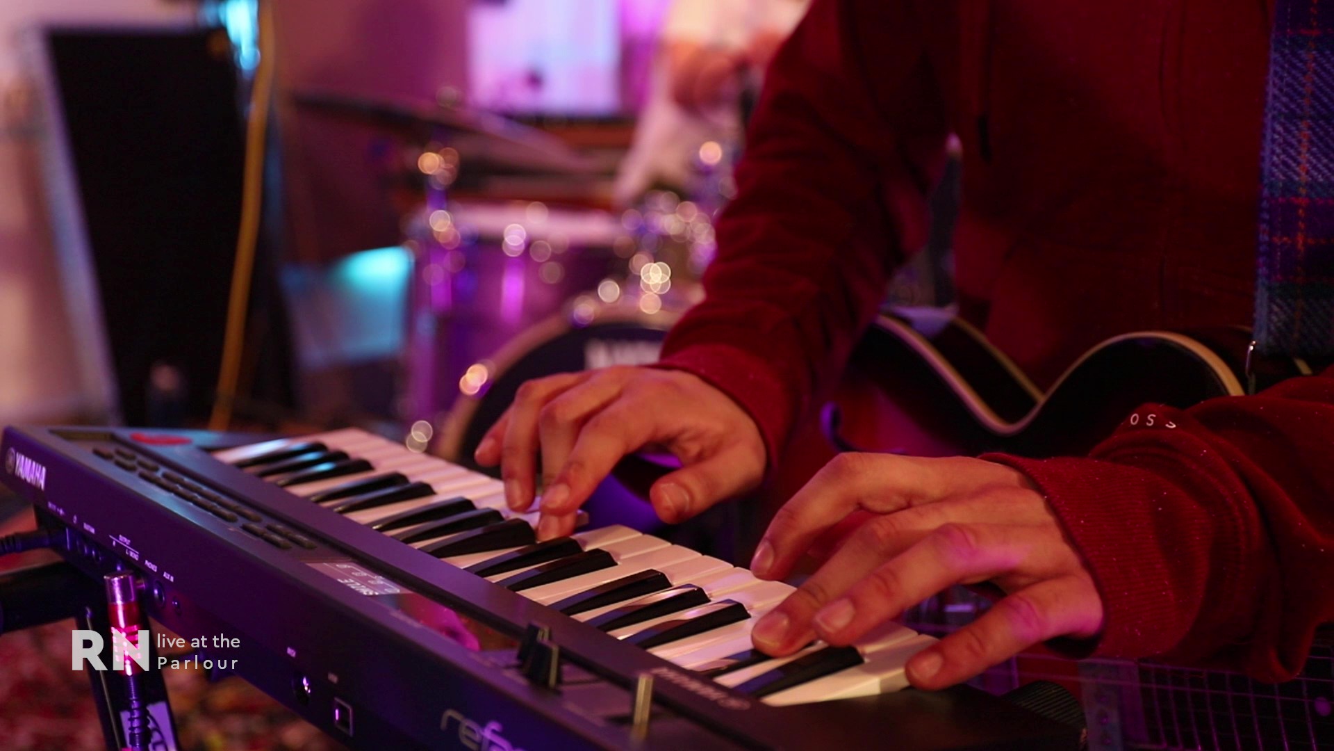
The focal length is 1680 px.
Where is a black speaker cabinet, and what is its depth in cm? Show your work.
Position in the image: (151, 202)
Opposite edges: (135, 28), (172, 421)
Size in pixels = √((172 − 135)² + (421 − 28)²) = 395 px
Real size ≈ 80.1 cm
Depth = focal length × real size / size in pixels = 1680 × 80.1 / 395 = 340.7 cm
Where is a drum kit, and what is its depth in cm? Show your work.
Position in the image: (527, 269)
Opposite edges: (415, 261), (700, 277)
Size in pixels = √((700 − 415)² + (277 − 261)²) = 285 px
Real size ≈ 49.6 cm
Depth = focal length × real size / size in pixels = 1680 × 49.6 / 285 = 292.4 cm
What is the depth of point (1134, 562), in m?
1.093
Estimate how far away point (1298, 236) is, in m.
1.259
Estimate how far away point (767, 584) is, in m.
1.162
